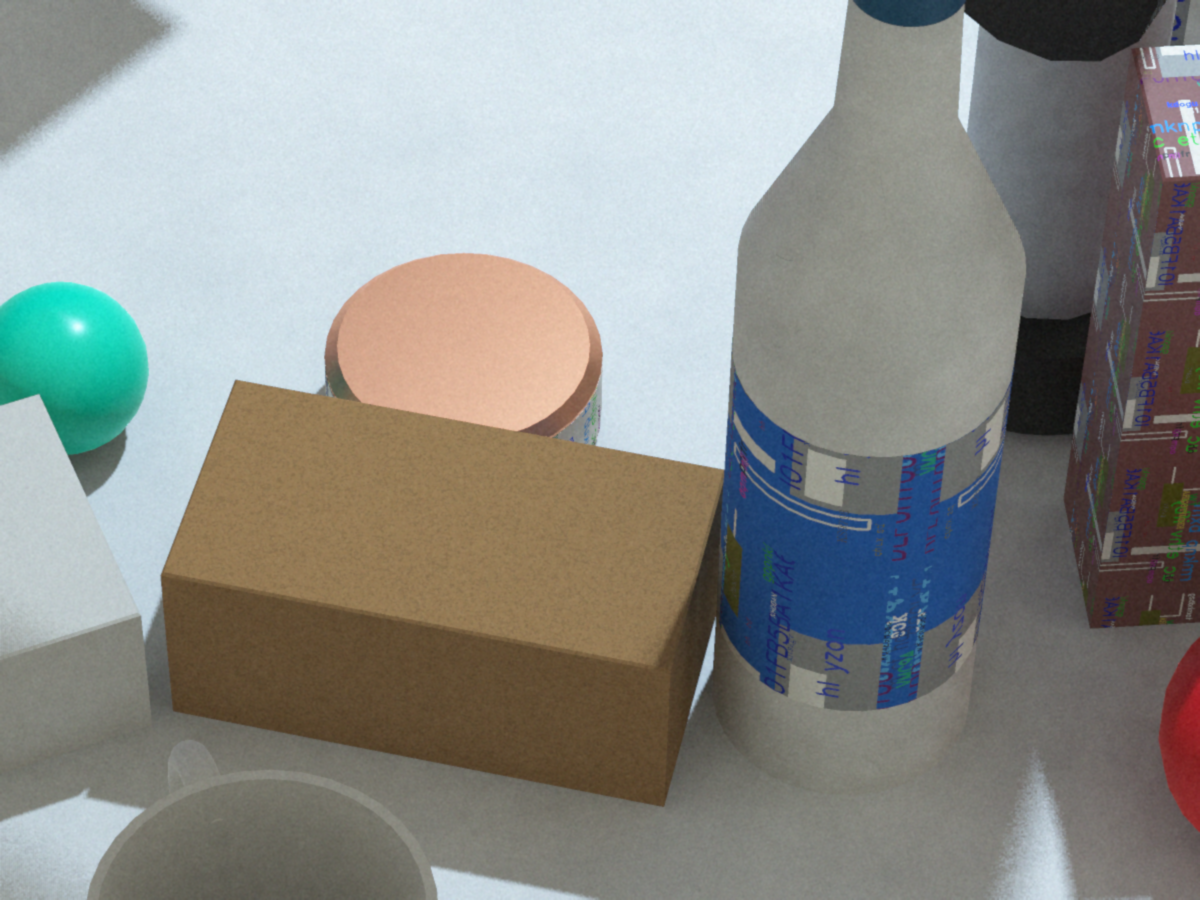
The box @ (444,591) closer than 0.78 m to the lens? Answer yes or no. no
How far back from the lens is the can @ (471,346) (m)? 1.33
Which of the surface at (288,891) and the surface at (653,145) is at the front, depth-wise? surface at (288,891)
From the ball @ (73,360), how far is the box @ (444,591) (m)? 0.15
How far is the ball @ (73,360) from me, looking through this camera (m)? 1.31
depth from camera for the surface at (184,730)
Report lengths in m. 1.28
What's the distance to the surface at (638,613) from the camera position (m)? 1.23
Please tell me the depth of the surface at (398,640) as seen from the camera. Report lengths in m. 1.23
